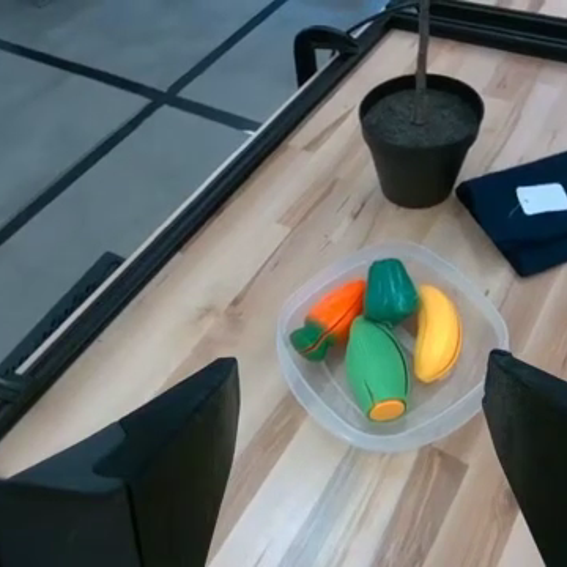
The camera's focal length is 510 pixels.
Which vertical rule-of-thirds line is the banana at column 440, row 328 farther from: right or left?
Left
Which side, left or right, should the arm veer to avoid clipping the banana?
Left
